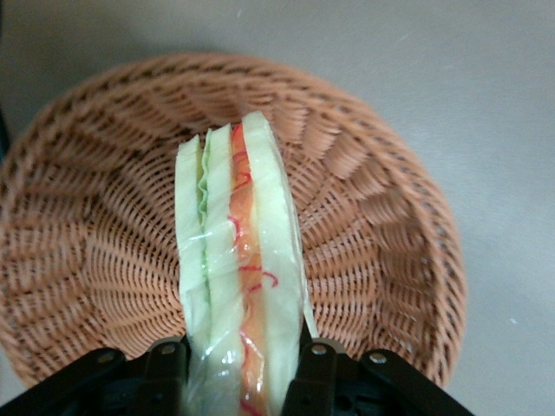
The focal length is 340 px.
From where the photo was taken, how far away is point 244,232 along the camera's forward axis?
0.121 m

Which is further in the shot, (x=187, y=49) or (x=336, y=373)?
(x=187, y=49)

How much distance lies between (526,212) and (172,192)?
240 mm

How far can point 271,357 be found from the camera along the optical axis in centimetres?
11.1

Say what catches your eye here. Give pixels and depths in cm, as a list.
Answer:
- reddish-brown wicker basket [373,225]: 22.1 cm
- sandwich [241,260]: 11.9 cm

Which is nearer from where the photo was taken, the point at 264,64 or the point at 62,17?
the point at 264,64

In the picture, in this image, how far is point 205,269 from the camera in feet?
0.396

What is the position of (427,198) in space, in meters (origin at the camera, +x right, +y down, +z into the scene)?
(0.076, -0.007, 0.173)

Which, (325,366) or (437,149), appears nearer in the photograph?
(325,366)

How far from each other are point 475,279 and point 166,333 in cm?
23.2

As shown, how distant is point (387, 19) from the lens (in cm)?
20.4

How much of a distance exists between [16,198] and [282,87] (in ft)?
0.551

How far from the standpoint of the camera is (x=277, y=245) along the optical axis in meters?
0.120

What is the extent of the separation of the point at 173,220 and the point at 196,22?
0.130 metres

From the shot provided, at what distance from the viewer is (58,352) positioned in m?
0.239

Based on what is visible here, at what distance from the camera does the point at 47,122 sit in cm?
18.1

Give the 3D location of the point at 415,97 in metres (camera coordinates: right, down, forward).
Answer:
(0.087, -0.073, 0.213)

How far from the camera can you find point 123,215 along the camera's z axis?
235mm
